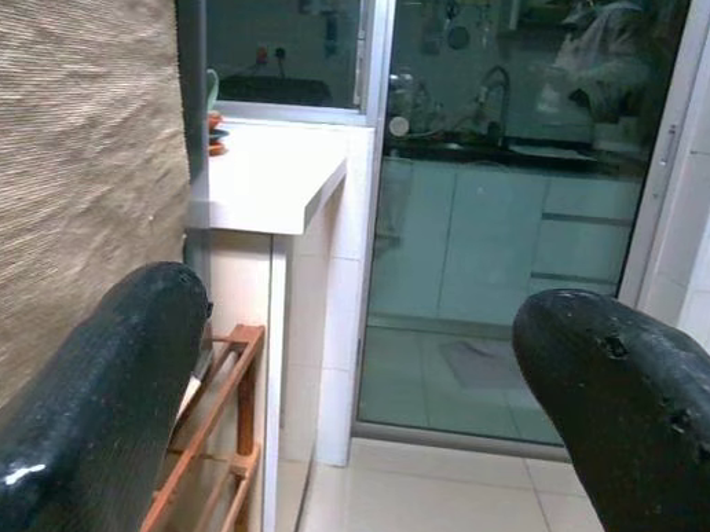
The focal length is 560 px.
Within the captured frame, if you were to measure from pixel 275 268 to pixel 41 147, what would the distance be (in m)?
0.423

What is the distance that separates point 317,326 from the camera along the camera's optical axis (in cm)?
96.3

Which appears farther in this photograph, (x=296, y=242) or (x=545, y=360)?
(x=296, y=242)

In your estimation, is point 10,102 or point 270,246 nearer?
point 10,102

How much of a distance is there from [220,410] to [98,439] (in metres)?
0.490

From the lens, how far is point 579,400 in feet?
0.284

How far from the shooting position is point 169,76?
0.372 m

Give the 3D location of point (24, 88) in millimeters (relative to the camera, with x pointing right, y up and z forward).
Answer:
(-141, 76, 226)

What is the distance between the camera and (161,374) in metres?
0.079

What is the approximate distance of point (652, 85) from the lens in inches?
40.87

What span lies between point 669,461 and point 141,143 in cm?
32.9

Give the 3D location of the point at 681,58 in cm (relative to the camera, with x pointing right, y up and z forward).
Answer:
(57.2, 36.6, 100.4)

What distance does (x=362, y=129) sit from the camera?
1003 millimetres

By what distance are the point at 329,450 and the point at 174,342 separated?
1.094 m

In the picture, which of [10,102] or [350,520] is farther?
[350,520]

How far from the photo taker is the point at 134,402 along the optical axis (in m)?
0.068

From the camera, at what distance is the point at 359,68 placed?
0.997m

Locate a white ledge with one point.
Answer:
(267, 179)
